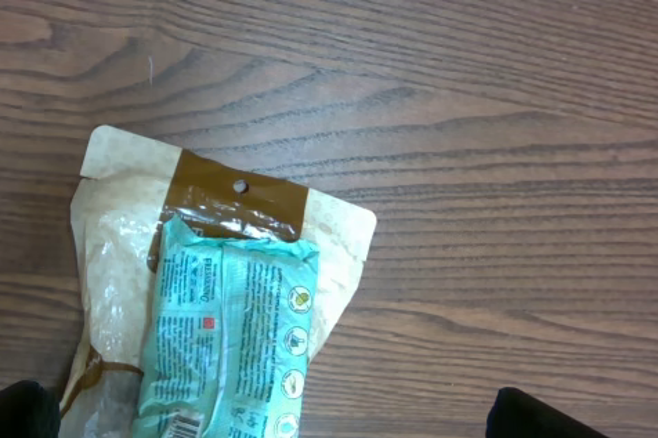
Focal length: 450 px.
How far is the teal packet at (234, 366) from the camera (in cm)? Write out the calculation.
True size ~ 7.4 cm
Edge pixels: (143, 356), (305, 375)
Size in pixels = sqrt((305 - 143)**2 + (375 - 356)**2) = 163 px
Depth = focal length * true size / size in pixels = 450 * 7.4 / 163 = 20.4 cm
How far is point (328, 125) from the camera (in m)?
0.239
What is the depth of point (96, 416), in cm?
20.1
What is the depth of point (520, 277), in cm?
27.3
